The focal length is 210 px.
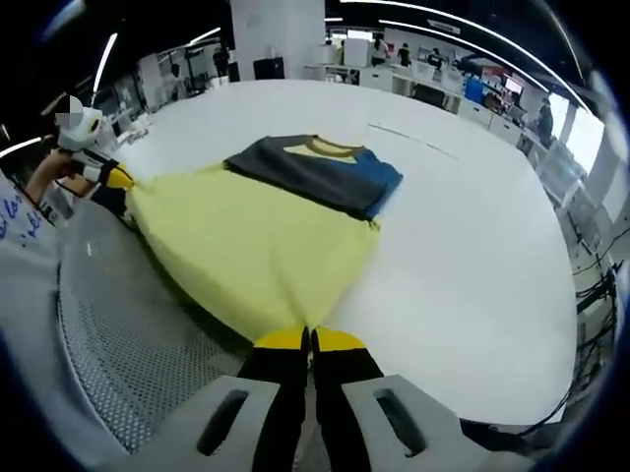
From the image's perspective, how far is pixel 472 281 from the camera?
221 mm

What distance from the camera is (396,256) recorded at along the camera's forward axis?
0.839 ft

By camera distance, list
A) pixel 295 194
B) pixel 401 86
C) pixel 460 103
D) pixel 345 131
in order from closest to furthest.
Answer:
pixel 295 194, pixel 345 131, pixel 460 103, pixel 401 86

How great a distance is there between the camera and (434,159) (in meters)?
0.41

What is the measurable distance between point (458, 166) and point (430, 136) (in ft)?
0.56

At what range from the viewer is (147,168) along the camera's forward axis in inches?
17.97

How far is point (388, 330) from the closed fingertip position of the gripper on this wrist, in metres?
0.11

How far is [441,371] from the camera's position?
158 mm

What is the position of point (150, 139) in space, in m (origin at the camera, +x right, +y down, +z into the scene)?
(-0.715, -0.437, 0.644)

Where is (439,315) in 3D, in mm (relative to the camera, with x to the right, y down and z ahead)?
(152, 92, 200)

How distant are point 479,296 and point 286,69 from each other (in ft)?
9.99

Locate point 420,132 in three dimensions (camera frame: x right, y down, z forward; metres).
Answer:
(0.339, -0.325, 0.521)

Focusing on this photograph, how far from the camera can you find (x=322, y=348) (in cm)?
8.5

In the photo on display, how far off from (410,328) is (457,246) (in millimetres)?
155

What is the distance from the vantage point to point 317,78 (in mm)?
2360

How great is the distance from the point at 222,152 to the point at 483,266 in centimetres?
58.1

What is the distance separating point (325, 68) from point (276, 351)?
3301 millimetres

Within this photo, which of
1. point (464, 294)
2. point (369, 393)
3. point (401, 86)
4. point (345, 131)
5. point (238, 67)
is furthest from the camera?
point (238, 67)

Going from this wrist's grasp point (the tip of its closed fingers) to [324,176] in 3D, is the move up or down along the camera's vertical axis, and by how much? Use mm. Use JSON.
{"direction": "up", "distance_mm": 156}

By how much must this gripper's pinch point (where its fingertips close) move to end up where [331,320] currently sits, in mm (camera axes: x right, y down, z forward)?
(10, 32, 79)

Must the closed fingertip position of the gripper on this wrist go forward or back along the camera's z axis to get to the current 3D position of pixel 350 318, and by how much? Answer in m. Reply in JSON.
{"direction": "forward", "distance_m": 0.081}

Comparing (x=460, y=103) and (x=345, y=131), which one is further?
(x=460, y=103)

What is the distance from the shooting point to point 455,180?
366 mm

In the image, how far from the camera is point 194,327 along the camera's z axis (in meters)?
0.19

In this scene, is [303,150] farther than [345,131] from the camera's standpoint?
No

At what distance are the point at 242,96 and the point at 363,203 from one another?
0.96m

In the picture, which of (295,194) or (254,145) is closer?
(295,194)
